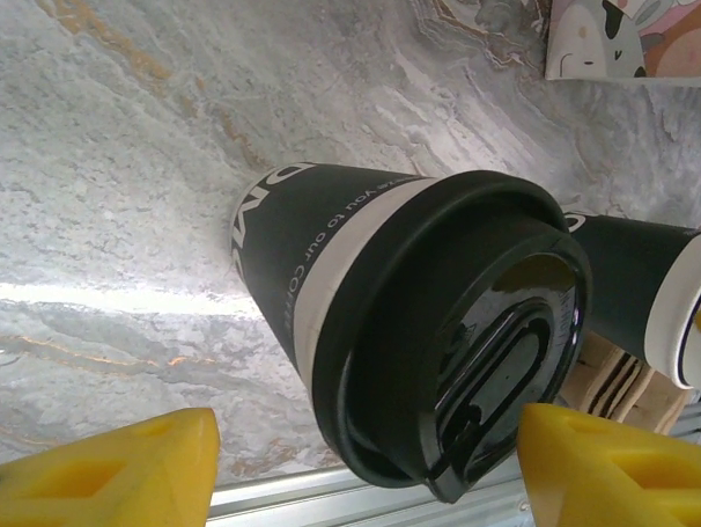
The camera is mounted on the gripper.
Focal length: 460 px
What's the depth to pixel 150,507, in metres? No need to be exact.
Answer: 0.07 m.
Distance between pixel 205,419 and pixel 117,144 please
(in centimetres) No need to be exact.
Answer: 12 cm.
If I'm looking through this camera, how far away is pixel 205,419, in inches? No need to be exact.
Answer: 3 in.
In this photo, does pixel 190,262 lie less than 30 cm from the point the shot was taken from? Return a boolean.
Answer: True
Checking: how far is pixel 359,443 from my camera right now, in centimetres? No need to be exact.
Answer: 10 cm.
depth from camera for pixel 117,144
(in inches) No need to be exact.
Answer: 6 in.
